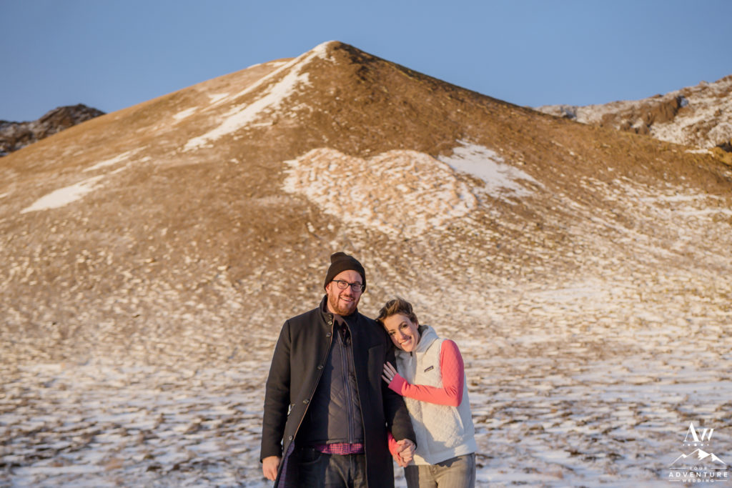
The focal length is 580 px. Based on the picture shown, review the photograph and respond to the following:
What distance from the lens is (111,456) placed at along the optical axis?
24.5 feet

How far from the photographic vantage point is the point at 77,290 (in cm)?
1756

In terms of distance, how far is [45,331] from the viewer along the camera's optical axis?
14922mm

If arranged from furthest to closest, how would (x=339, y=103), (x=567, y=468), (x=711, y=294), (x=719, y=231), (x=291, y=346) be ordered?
(x=339, y=103) → (x=719, y=231) → (x=711, y=294) → (x=567, y=468) → (x=291, y=346)

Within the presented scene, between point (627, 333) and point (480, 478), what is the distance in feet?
27.4

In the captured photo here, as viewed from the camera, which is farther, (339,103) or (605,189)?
(339,103)

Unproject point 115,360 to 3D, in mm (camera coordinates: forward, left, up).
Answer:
(12812, 5575, -2593)

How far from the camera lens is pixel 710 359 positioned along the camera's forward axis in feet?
36.2

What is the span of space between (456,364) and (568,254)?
16.2 meters

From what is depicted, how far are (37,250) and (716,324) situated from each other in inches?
826

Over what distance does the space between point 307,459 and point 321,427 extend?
0.23m

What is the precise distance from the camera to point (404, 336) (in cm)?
404

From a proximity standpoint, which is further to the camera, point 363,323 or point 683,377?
point 683,377

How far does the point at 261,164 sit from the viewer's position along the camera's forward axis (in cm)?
2516

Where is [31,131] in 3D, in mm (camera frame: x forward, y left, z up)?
(67938, 39511, 13241)

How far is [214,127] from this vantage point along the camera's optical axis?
30.5 metres

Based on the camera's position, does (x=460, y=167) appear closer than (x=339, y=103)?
Yes

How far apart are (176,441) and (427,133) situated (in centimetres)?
2246

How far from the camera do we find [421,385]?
13.1 feet

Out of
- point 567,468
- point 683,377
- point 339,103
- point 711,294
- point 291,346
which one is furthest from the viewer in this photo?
point 339,103

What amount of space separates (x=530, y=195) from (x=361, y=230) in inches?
302

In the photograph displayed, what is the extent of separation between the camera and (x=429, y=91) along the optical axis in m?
33.8

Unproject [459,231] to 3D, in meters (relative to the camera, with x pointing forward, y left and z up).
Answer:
(20.33, -3.29, 0.45)
